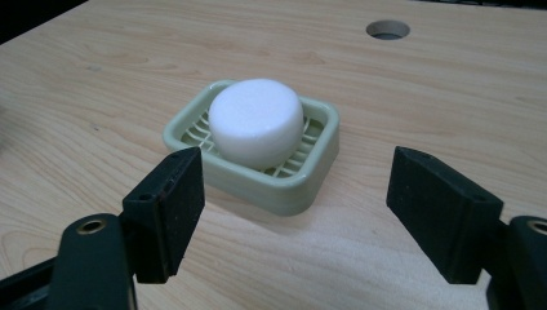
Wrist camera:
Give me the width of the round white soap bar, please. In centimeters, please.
6 centimeters
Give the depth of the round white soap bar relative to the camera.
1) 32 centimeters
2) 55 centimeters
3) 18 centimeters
3)
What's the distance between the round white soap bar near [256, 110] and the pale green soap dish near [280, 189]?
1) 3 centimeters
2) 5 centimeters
2)
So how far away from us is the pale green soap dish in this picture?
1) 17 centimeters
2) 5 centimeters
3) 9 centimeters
1)
